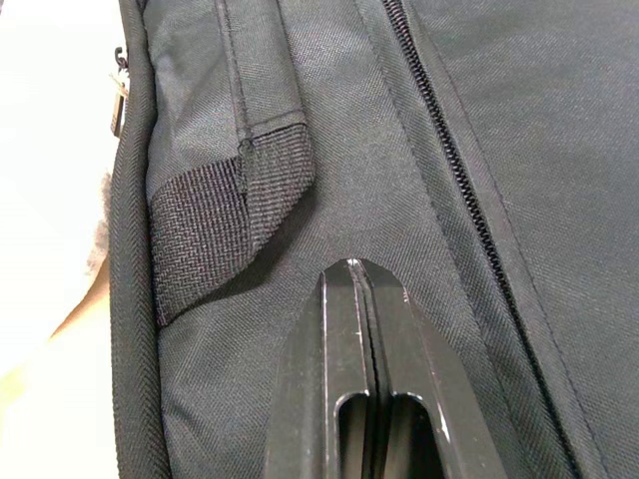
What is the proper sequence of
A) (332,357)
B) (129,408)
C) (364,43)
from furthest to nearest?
(364,43), (129,408), (332,357)

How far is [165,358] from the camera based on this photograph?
0.341ft

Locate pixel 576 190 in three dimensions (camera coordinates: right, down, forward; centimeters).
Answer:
(7.0, -1.3, 10.5)

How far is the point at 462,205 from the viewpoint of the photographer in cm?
10.4

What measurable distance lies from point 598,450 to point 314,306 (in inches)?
2.58

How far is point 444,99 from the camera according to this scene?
115 millimetres

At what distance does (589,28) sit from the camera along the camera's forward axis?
0.127 m

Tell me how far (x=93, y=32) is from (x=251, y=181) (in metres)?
0.126

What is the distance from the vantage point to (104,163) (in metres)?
0.138

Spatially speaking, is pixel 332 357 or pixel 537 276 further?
pixel 537 276

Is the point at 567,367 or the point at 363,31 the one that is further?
the point at 363,31

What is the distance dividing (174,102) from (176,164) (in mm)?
31

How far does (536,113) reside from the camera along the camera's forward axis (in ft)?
0.381

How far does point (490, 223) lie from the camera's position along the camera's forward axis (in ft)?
0.332

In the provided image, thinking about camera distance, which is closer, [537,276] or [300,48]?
[537,276]

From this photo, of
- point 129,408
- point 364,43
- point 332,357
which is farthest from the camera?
point 364,43

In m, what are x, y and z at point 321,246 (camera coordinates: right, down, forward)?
(0.001, 0.002, 0.109)

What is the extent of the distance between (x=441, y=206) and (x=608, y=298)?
45mm

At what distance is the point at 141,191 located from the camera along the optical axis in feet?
0.408

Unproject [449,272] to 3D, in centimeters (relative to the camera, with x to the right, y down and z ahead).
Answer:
(3.3, 0.9, 9.8)

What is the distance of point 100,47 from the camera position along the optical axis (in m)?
0.168

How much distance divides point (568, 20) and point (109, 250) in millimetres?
164
